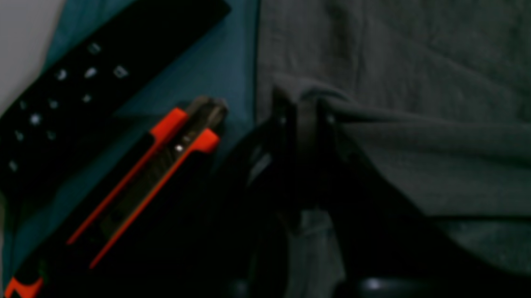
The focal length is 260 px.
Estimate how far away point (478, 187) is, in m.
0.15
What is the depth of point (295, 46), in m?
0.15
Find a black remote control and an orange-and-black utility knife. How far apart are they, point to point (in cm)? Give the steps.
Black remote control: at (89, 85), depth ≈ 13.3 cm
Orange-and-black utility knife: at (151, 174), depth ≈ 12.3 cm
Gap across the image ≈ 5.9 cm
Depth gap = 13.3 − 12.3 = 1.0 cm
Distance = √(gap across the image² + depth gap²) = √(5.9² + 1.0²) = 6.0 cm
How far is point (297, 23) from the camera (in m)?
0.15
